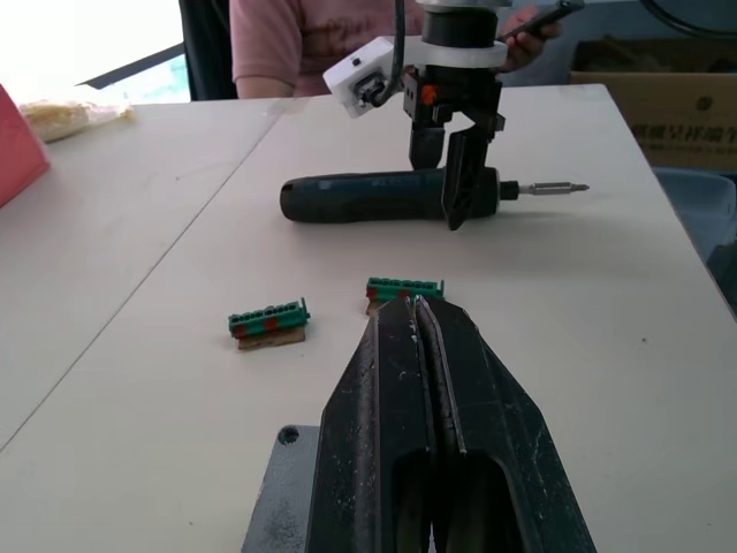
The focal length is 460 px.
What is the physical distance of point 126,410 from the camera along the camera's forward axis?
0.839ft

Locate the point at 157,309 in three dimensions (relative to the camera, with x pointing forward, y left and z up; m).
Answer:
(0.321, 0.149, -0.025)

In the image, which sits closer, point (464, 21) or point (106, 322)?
point (464, 21)

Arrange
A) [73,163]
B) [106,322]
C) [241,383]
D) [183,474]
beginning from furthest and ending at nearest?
[73,163] > [106,322] > [241,383] > [183,474]

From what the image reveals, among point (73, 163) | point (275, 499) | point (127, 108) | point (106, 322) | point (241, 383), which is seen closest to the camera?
point (275, 499)

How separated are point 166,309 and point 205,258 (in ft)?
0.19

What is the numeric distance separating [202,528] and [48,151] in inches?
22.66

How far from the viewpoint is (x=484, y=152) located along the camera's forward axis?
0.30 meters

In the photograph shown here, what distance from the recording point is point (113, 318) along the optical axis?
0.32 m

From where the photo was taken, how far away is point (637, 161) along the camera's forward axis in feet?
1.32

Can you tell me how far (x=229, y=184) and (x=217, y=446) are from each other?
29.1 cm

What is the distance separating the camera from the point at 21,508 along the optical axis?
0.22 metres

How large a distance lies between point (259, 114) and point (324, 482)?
0.62m

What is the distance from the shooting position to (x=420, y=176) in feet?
1.14

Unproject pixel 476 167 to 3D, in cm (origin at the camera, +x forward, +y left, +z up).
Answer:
(31.1, -7.4, 7.2)

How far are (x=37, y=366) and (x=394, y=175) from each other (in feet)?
0.91

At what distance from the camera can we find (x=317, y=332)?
284 millimetres

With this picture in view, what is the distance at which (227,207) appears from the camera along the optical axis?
0.42 m

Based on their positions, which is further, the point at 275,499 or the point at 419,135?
the point at 419,135

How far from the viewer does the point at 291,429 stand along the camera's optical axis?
17.4cm

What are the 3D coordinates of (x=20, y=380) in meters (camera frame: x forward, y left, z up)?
(0.284, 0.219, -0.068)

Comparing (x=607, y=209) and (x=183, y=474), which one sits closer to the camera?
(x=183, y=474)

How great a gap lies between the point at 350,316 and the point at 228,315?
0.08 meters
